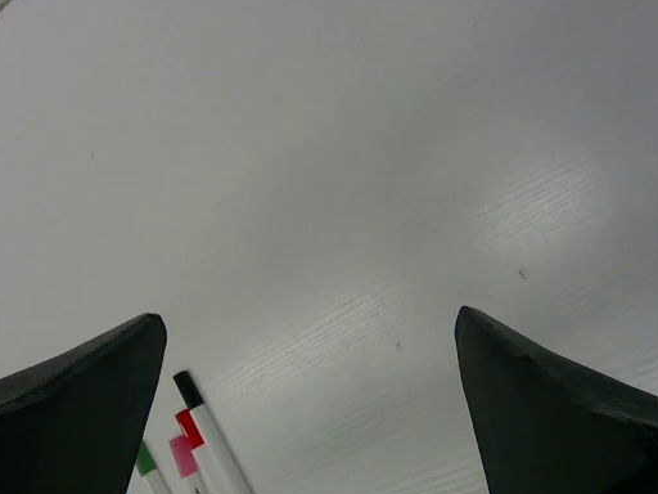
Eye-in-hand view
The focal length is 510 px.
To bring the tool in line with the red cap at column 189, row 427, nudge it left.
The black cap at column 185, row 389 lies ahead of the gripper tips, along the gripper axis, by 9.4 centimetres.
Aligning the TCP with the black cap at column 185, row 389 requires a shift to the left.
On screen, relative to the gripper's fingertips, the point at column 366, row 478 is lower.
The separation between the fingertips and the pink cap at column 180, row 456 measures 29.8 centimetres.
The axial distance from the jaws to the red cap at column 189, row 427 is 7.0 centimetres.
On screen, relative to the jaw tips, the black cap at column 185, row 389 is lower.
